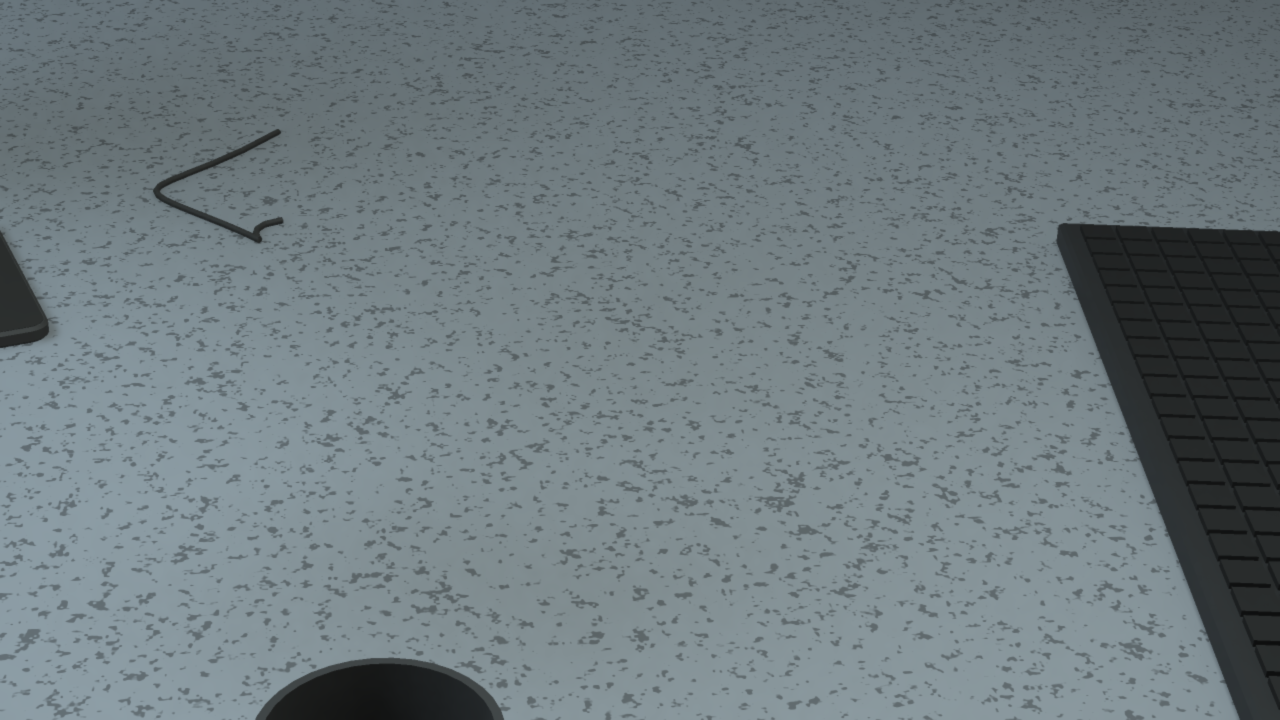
<question>How far into the scene is the point at x=1225, y=556, counting from the camera?
(A) 810 millimetres
(B) 480 millimetres
(C) 168 millimetres
(D) 284 millimetres</question>
<answer>A</answer>
<question>How far into the scene is the point at x=1135, y=279, counting from the camera?
(A) 1587 millimetres
(B) 682 millimetres
(C) 2421 millimetres
(D) 1041 millimetres</question>
<answer>D</answer>
<question>How far into the scene is the point at x=1088, y=196, counting from the camera?
(A) 1170 millimetres
(B) 2361 millimetres
(C) 1662 millimetres</question>
<answer>A</answer>
<question>How far into the scene is the point at x=1148, y=223, counting from the camera?
(A) 607 millimetres
(B) 1139 millimetres
(C) 2139 millimetres</question>
<answer>B</answer>
<question>How far into the scene is the point at x=365, y=226, counting from the camera?
(A) 1967 millimetres
(B) 1101 millimetres
(C) 616 millimetres
(D) 345 millimetres</question>
<answer>B</answer>
<question>How far into the scene is the point at x=724, y=602, counting from the camera?
(A) 1204 millimetres
(B) 800 millimetres
(C) 531 millimetres</question>
<answer>B</answer>
<question>how far between the point at x=369, y=212 and the point at x=1088, y=196
(A) 571 millimetres
(B) 407 millimetres
(C) 290 millimetres</question>
<answer>B</answer>
